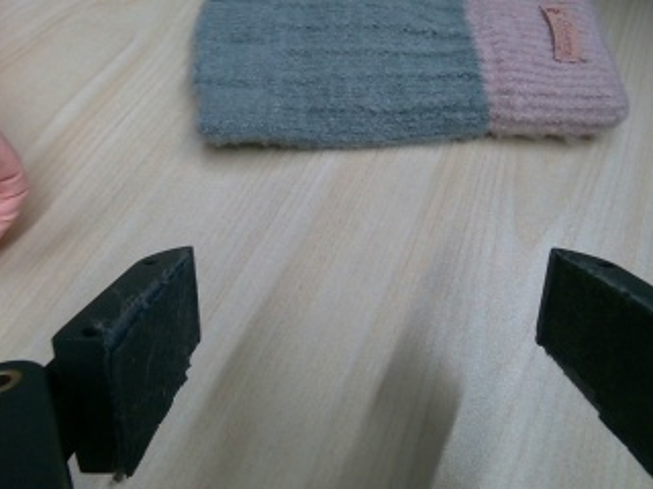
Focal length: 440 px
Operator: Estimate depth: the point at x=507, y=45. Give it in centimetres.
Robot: Approximately 16.1 cm.
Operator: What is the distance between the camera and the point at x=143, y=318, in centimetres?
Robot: Approximately 7.3 cm.
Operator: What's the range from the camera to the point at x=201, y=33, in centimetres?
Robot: Approximately 16.2 cm.
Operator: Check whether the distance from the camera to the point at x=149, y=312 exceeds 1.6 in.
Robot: Yep.
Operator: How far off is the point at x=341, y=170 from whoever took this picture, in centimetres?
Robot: Approximately 15.1 cm.
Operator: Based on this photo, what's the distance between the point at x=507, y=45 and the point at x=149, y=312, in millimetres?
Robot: Approximately 154 mm.
